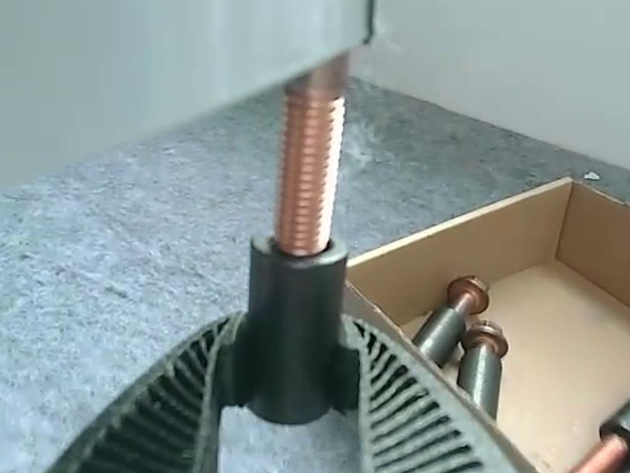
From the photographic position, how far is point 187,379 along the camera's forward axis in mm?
99

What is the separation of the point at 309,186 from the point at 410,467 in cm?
4.5

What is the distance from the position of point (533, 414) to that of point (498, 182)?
0.662 feet

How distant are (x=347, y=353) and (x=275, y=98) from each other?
0.442 m

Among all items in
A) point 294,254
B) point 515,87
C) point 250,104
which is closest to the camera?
point 294,254

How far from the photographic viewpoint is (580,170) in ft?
1.409

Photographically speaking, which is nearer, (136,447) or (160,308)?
(136,447)

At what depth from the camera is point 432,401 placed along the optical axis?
9.4 cm

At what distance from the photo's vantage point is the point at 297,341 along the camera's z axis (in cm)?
10.7

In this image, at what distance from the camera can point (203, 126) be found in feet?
1.564

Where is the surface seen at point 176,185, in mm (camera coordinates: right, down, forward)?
(-94, -35, 400)

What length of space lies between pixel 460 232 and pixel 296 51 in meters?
0.222

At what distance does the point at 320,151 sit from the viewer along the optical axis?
9.6 cm

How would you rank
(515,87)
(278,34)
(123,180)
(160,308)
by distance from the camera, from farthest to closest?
(515,87) → (123,180) → (160,308) → (278,34)

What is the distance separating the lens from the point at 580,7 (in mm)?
411

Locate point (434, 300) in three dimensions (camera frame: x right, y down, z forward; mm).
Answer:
(59, 32, 294)

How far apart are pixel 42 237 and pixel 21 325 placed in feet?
0.242

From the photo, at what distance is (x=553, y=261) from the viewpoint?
0.338 m

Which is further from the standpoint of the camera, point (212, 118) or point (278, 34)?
point (212, 118)

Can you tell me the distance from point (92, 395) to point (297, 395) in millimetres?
177

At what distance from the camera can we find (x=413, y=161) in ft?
1.428

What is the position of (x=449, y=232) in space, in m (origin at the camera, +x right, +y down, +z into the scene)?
(0.063, -0.002, 0.276)

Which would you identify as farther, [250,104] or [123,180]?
[250,104]
